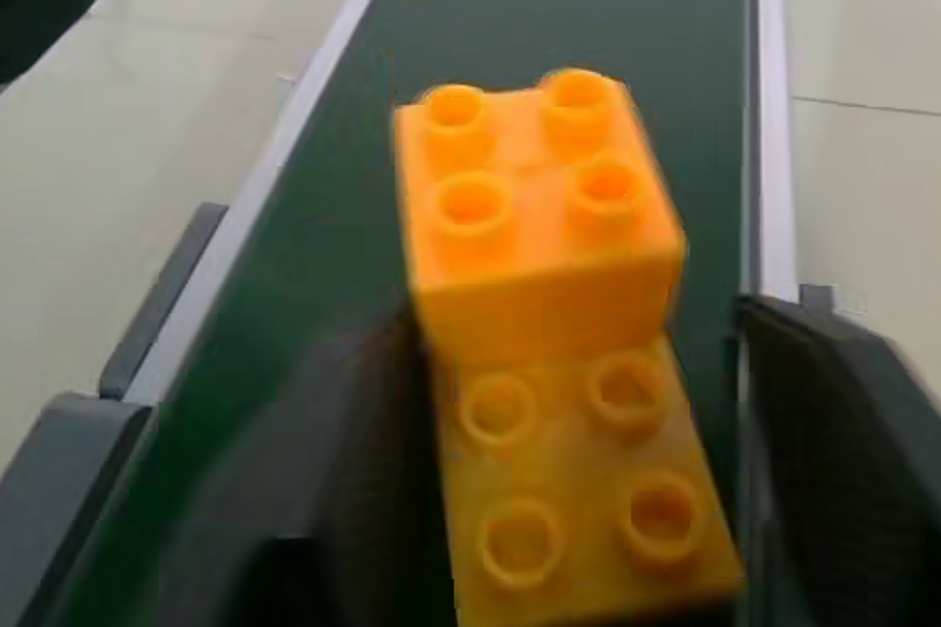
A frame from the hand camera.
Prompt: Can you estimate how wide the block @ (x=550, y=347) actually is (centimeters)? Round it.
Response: 3 centimeters

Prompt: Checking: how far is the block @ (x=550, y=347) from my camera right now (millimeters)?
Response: 93 millimeters

